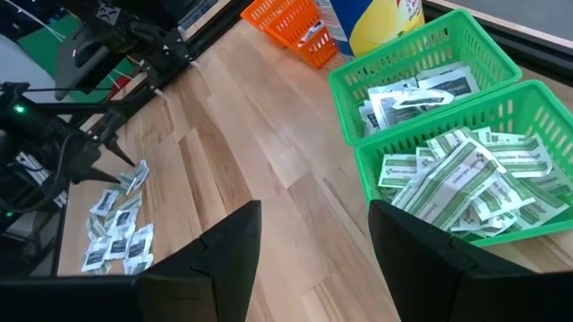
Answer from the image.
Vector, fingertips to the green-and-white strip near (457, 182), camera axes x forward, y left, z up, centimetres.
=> 10.0, -10.9, 0.3
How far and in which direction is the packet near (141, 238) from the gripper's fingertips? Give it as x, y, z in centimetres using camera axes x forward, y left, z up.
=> 34.2, 24.5, -10.3
